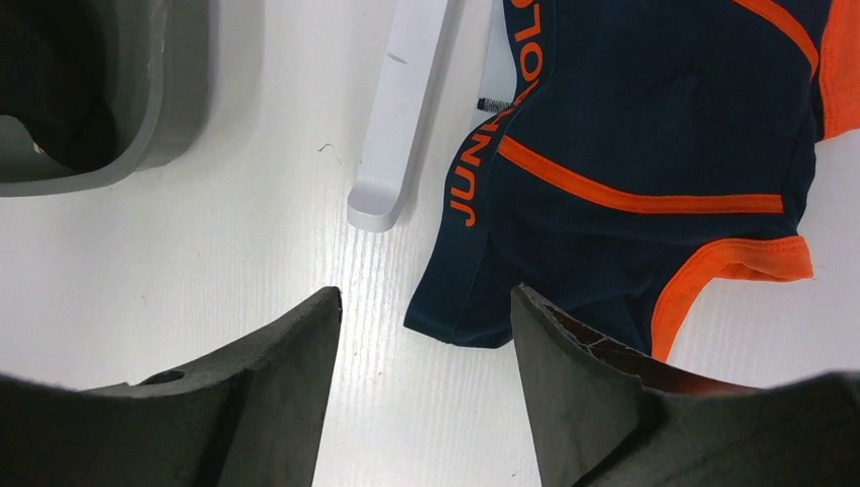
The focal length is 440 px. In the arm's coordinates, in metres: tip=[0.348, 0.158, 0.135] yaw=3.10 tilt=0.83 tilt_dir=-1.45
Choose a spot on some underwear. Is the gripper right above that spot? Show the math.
Underwear: at (628, 183)
Spot straight below the gripper: (457, 260)
Offset right in the picture ≈ 0.088 m
Offset up in the picture ≈ 0.044 m
Picture right, in the arm's axes = (cos(yaw), sin(yaw)) = (cos(3.10), sin(3.10)) = (-0.999, 0.042)
Picture up, in the arm's axes = (-sin(yaw), cos(yaw)) = (-0.042, -0.999)
Move = offset right × picture right + offset up × picture up = 0.088 × (-0.999, 0.042) + 0.044 × (-0.042, -0.999) = (-0.090, -0.040) m
Goal = tip + move = (0.348, 0.158) + (-0.090, -0.040) = (0.258, 0.118) m
Length of the move = √((-0.090)² + (-0.040)²) = 0.098 m
Lined up (within 0.02 m)? 0.098 ≥ 0.02, so no
